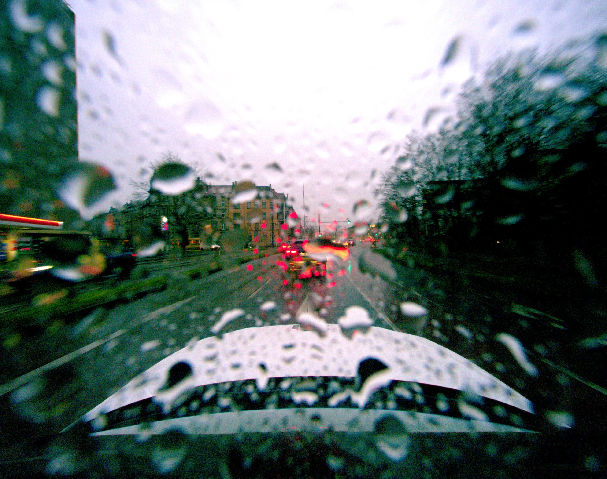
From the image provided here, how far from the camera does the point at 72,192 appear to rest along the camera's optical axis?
3886 cm

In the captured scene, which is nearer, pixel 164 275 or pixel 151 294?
pixel 151 294

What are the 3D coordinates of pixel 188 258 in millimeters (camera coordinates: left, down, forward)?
(17095, 2946, 32668)

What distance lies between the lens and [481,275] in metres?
8.25

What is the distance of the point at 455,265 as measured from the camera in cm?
1119

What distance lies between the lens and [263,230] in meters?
72.1

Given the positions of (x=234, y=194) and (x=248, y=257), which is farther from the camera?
(x=234, y=194)

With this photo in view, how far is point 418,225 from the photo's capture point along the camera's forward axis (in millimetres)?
25151

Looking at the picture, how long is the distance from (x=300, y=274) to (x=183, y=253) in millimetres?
28757

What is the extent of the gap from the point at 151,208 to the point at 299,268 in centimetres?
7448

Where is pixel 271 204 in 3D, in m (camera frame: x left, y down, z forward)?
(11.50, -10.70, 72.57)

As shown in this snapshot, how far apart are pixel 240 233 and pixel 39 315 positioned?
224ft

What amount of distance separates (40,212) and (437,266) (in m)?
51.9

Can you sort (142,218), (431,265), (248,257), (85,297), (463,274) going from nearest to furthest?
(85,297) → (463,274) → (431,265) → (248,257) → (142,218)

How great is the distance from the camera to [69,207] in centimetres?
3815

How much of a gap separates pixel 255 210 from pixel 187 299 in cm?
6744

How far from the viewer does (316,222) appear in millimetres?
9440

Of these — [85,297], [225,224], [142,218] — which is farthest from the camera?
[225,224]

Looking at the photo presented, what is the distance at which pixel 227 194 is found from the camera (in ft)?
231

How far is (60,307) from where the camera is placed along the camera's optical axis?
16.1 feet

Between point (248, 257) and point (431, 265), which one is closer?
point (431, 265)

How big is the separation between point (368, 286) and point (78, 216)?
53.1 meters

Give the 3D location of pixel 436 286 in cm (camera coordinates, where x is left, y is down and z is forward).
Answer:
(-430, 158, 756)
